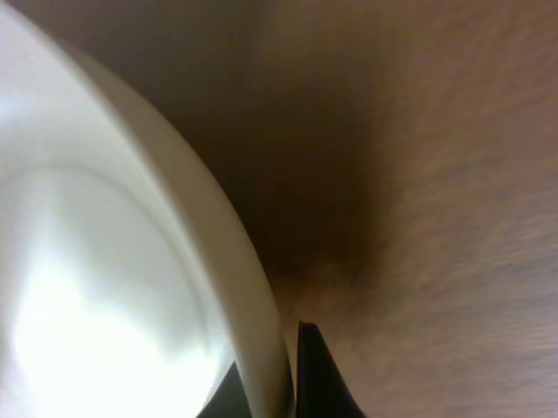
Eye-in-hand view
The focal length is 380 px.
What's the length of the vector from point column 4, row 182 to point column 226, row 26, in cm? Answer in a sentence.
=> The direct distance between point column 4, row 182 and point column 226, row 26 works out to 11.0 centimetres.
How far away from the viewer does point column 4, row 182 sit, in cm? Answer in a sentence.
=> Point column 4, row 182 appears at a camera distance of 15.0 centimetres.
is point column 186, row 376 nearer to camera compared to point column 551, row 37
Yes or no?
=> No
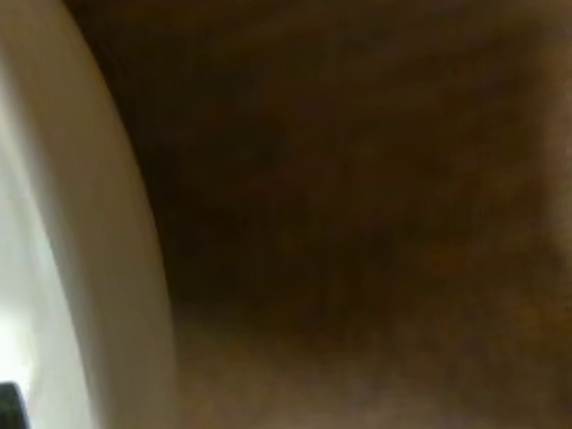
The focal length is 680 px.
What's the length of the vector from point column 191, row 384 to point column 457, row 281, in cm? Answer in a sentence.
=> The direct distance between point column 191, row 384 and point column 457, row 281 works out to 4.9 centimetres.
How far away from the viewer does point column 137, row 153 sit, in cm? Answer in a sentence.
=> Point column 137, row 153 appears at a camera distance of 11.0 centimetres.
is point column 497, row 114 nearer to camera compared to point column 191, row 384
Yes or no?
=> Yes
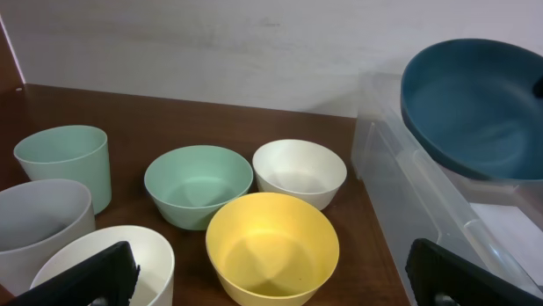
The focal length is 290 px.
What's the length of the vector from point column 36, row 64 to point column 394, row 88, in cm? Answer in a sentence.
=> The direct distance between point column 36, row 64 and point column 394, row 88 works out to 70.4 centimetres.
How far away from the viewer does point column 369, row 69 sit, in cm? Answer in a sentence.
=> Point column 369, row 69 appears at a camera distance of 57.0 centimetres.
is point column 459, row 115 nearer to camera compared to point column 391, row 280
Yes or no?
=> No
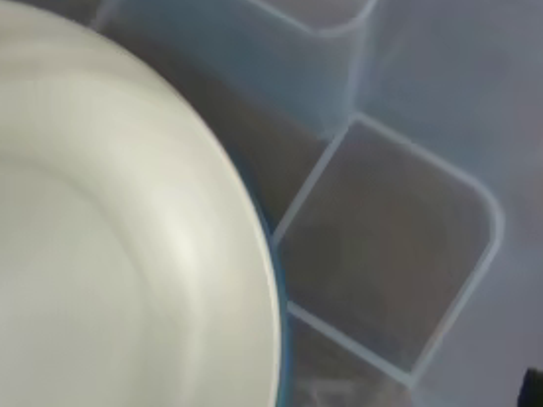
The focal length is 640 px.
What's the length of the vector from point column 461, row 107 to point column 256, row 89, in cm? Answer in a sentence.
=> The direct distance between point column 461, row 107 and point column 256, row 89 works out to 7.8 centimetres.
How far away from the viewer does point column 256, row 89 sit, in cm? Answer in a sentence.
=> Point column 256, row 89 appears at a camera distance of 25.0 centimetres.
